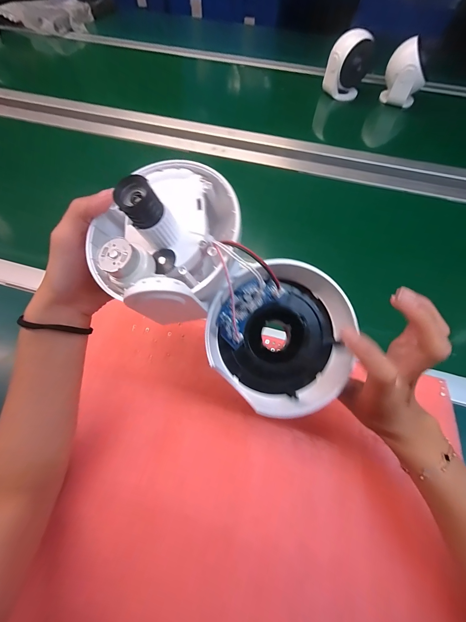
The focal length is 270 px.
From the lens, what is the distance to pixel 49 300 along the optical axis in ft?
0.73

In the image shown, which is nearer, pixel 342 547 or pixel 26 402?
pixel 26 402

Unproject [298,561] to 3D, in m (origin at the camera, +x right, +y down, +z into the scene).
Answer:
(0.068, 0.260, 0.279)

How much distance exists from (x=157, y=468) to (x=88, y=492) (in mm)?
72

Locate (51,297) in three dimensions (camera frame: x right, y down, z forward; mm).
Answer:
(-150, -11, 222)

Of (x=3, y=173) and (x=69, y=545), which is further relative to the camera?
(x=3, y=173)

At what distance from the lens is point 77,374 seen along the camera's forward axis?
262 mm

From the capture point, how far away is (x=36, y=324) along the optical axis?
0.23 metres

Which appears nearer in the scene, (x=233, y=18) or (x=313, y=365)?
(x=313, y=365)

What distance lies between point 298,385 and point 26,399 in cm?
24.1

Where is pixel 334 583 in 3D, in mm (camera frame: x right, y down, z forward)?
(101, 271, 267)

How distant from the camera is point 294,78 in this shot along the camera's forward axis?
2.03 meters

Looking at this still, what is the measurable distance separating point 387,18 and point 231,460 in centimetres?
239.2

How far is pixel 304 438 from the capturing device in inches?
12.85

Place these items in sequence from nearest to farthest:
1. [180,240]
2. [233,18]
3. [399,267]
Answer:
[180,240] < [399,267] < [233,18]

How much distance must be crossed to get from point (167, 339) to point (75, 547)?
233mm

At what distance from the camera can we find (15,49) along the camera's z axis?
1.01 m

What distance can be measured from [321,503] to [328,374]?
17.6 cm

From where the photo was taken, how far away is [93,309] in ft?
0.82

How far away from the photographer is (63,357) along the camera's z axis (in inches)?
9.81

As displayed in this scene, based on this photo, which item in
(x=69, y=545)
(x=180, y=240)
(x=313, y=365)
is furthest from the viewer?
(x=69, y=545)

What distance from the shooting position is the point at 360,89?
80.2cm

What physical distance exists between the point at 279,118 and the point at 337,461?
2.64 m
